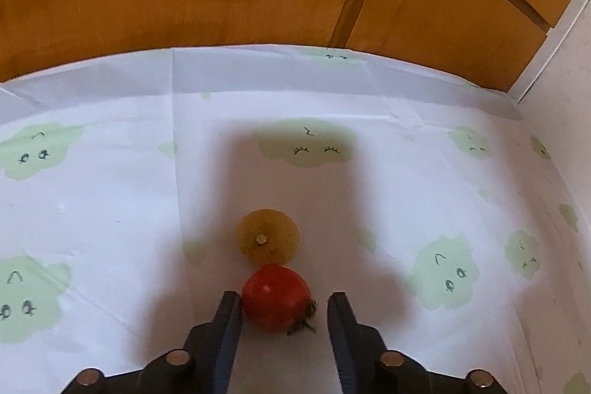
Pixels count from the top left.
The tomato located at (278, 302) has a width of 2.9cm.
